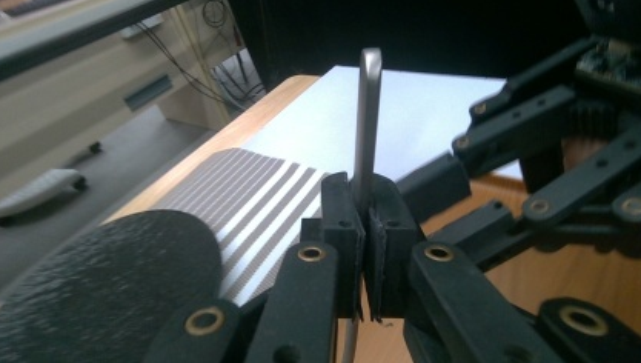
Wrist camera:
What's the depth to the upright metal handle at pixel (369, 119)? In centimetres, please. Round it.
8 centimetres
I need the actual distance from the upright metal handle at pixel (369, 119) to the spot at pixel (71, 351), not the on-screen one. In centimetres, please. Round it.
31 centimetres
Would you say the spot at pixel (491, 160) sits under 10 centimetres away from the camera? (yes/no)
No
